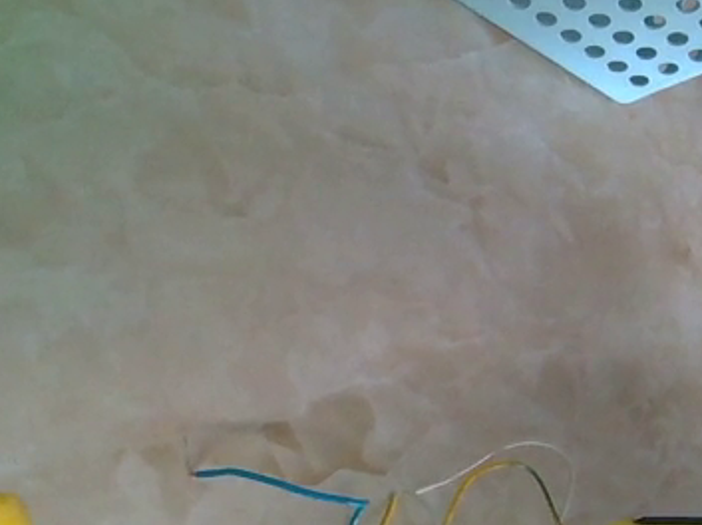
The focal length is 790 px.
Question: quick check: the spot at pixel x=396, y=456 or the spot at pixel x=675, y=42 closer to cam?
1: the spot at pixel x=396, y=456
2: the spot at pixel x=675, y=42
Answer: 1

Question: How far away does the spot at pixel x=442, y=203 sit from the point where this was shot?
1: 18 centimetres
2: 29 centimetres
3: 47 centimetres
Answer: 2

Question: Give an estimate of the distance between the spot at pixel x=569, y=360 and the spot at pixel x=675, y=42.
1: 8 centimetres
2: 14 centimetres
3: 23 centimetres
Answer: 2

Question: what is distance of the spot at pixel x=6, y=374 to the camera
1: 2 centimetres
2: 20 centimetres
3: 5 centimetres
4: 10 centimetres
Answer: 2

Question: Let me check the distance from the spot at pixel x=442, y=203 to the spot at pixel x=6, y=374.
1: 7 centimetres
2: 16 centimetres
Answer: 2

